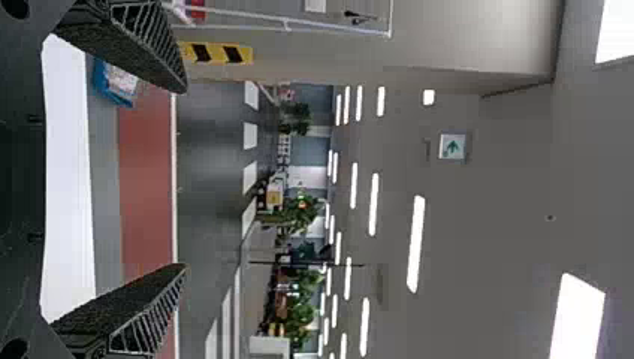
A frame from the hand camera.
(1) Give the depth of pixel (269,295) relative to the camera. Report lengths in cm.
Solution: 1232.5cm
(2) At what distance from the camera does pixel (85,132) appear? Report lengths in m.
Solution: 0.459m
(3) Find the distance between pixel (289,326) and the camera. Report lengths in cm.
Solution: 987.4cm
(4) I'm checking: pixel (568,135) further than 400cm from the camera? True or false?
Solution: false
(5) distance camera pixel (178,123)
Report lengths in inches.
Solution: 120.7in
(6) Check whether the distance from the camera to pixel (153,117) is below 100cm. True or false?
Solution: false
